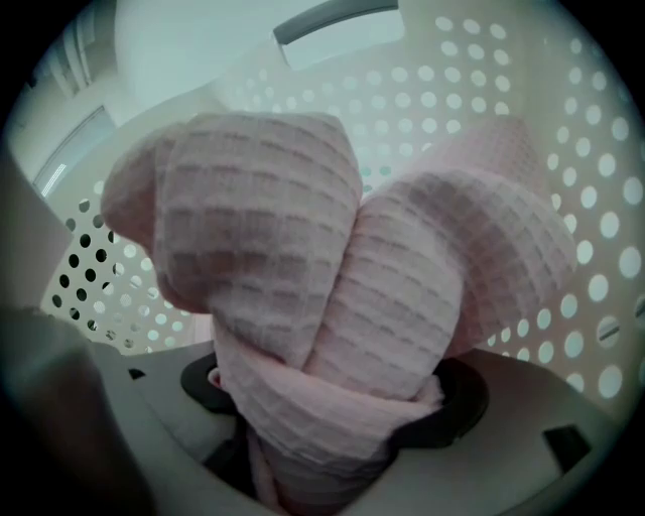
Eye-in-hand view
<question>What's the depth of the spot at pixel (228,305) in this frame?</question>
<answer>The depth is 2.4 inches.</answer>
